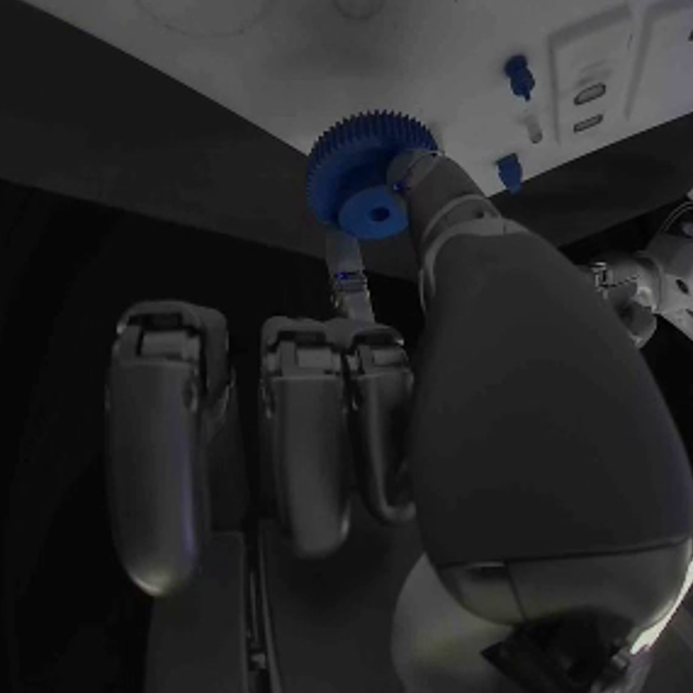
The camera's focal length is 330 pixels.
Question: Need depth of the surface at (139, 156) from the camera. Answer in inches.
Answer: 6.8 in.

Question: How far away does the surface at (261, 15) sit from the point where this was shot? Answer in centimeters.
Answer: 10.7 cm.

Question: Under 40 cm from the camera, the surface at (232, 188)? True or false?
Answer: True.

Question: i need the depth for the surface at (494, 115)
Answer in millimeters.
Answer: 184 mm.

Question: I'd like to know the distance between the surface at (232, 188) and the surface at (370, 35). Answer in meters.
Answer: 0.144 m.

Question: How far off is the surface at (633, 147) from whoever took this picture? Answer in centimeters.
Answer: 22.5 cm.

